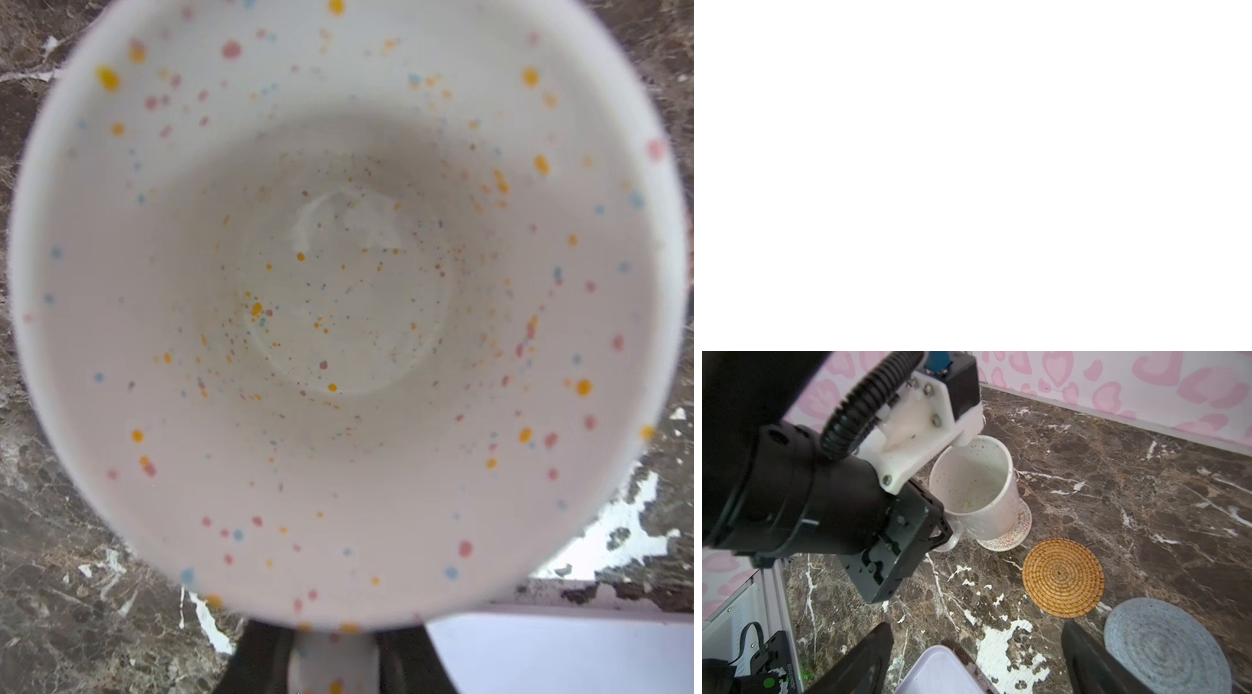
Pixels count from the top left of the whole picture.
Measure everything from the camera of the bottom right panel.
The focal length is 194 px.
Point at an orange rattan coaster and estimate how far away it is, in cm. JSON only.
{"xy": [1064, 578], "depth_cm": 27.2}
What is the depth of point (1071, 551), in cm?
28.5
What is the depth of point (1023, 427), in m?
0.438
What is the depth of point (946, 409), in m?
0.117
